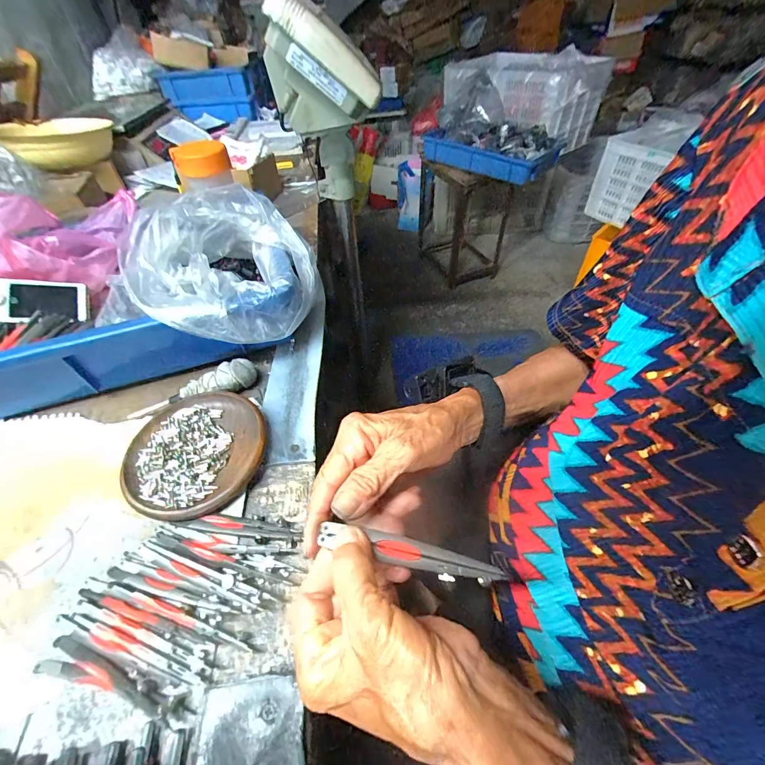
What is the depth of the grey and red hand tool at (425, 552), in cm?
20.0
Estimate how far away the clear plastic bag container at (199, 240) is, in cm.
37.1
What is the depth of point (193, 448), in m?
0.29
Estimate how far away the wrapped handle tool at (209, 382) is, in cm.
34.6
